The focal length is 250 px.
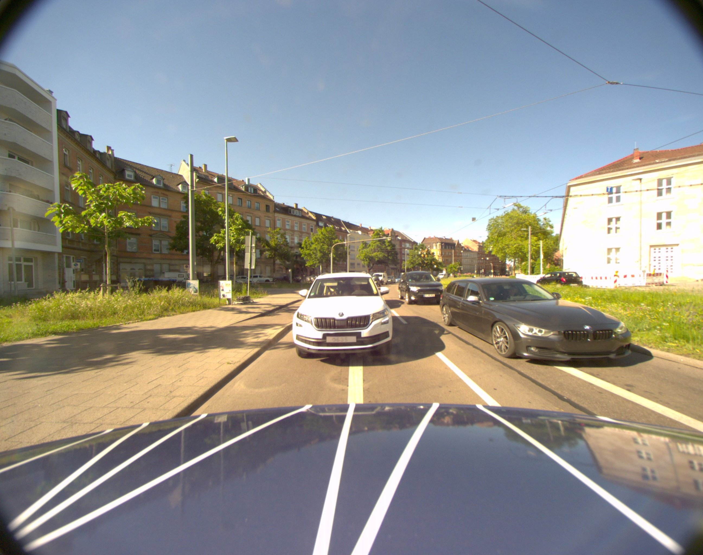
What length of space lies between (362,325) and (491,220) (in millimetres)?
69666

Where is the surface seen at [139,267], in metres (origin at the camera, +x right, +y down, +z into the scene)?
(-32.69, -1.89, 37.82)

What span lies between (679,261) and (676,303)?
2781 cm

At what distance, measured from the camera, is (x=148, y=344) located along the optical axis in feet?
19.1

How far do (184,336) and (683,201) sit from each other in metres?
43.7

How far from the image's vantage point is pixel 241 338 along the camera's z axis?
6.52 metres

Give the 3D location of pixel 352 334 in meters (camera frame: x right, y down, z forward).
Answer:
(0.00, 0.91, 4.10)

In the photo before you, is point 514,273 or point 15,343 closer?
point 15,343

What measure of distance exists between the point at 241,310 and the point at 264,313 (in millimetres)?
1329

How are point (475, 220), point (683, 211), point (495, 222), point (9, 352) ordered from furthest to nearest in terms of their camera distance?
point (495, 222) > point (683, 211) > point (475, 220) > point (9, 352)

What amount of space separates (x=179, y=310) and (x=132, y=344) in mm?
4740

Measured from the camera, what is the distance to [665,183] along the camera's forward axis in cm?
2710

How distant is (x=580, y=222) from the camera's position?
3022 centimetres

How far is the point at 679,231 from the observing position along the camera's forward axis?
25475 millimetres

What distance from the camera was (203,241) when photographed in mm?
27982

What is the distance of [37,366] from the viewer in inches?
171

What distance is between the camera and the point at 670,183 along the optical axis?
2583cm

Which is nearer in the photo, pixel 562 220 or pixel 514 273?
pixel 562 220

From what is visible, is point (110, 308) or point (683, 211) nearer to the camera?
point (110, 308)

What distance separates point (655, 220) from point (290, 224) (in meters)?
58.6

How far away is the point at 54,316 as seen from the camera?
7753 mm

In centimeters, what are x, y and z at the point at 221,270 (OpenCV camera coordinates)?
(-2511, -198, 4736)

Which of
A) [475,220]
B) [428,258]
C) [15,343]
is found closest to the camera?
[15,343]
